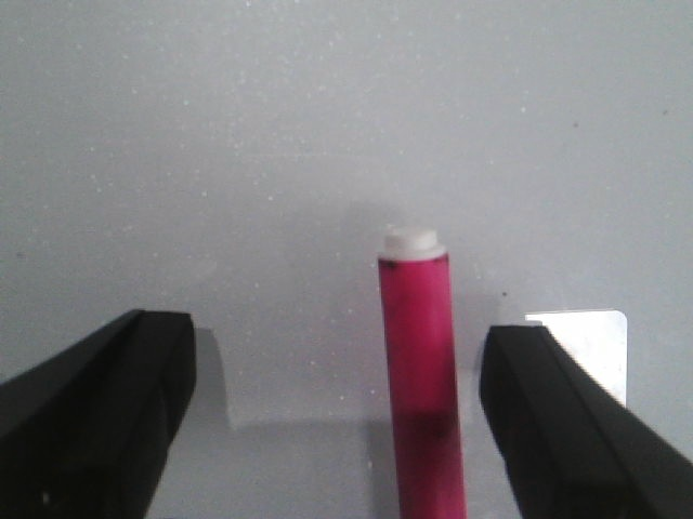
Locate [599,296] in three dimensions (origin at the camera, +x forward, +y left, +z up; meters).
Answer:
(0.129, -0.061, -0.015)

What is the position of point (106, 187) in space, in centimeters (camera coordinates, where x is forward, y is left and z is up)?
(12.2, 5.5, 1.1)

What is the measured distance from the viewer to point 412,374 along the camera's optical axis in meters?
0.113

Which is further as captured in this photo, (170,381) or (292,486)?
(292,486)

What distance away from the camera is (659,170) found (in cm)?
12.6

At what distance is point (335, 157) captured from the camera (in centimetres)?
12.3

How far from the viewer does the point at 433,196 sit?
0.410 feet

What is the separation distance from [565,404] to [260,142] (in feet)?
0.270

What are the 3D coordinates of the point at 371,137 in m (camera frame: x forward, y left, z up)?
(0.123, -0.006, 0.023)

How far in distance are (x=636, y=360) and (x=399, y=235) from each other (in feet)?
0.219

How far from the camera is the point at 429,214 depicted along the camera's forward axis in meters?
0.125

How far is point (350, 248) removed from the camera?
4.94 inches

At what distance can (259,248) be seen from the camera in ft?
0.410

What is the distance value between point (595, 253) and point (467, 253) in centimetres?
3.1

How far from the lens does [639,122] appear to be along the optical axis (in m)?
0.125

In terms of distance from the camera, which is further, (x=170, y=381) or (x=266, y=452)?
(x=266, y=452)

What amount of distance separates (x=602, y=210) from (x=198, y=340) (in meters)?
0.100

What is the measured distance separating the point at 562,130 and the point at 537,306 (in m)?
0.042

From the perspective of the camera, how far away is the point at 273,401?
0.421ft

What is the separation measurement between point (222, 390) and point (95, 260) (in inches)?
1.68

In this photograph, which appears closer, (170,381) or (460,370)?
(170,381)
